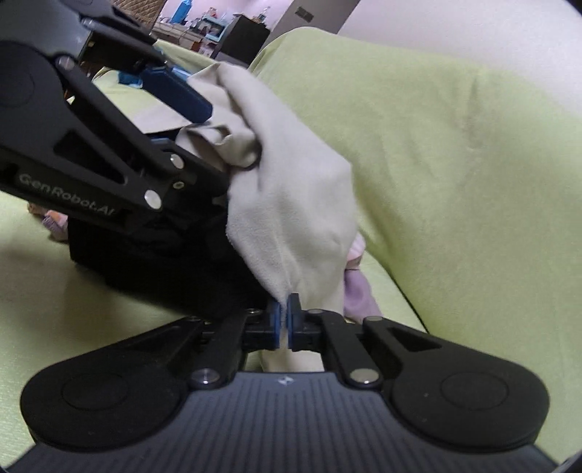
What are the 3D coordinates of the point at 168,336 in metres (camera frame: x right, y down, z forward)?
(-0.039, 0.031, 0.077)

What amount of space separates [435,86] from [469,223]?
0.332 metres

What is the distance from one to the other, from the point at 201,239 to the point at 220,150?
60mm

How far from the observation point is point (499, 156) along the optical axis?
0.339 meters

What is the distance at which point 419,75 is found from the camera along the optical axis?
50.9 cm

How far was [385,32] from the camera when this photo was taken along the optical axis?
3.738 feet

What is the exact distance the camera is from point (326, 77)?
29.22 inches

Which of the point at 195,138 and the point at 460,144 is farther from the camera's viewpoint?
the point at 460,144

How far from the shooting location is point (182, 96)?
0.153 metres

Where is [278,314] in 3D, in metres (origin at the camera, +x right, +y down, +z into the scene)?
(-0.004, 0.032, 0.113)

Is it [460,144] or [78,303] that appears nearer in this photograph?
[78,303]

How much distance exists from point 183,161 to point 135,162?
29mm

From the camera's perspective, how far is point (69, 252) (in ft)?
0.524

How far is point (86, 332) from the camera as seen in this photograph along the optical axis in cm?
12.6

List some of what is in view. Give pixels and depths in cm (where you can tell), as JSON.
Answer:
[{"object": "beige garment", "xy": [291, 204], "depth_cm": 16.0}, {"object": "black garment", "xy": [153, 269], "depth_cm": 16.6}, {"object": "pale pink cloth", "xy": [358, 287]}]

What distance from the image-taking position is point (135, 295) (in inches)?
6.67

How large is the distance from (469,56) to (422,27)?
1.280ft

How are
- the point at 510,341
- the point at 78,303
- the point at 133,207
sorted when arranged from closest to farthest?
the point at 133,207 → the point at 78,303 → the point at 510,341
